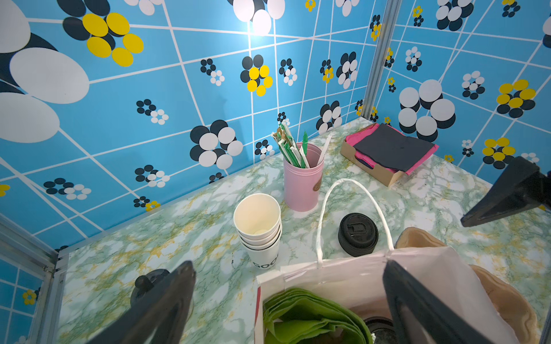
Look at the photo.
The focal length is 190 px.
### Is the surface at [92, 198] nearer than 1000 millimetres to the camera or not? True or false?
True.

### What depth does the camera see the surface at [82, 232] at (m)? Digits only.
0.507

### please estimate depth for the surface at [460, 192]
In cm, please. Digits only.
59.7

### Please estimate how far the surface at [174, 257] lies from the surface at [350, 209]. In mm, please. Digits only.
473

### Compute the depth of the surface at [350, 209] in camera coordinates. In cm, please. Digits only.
55.8

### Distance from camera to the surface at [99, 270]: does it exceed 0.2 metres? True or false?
True.

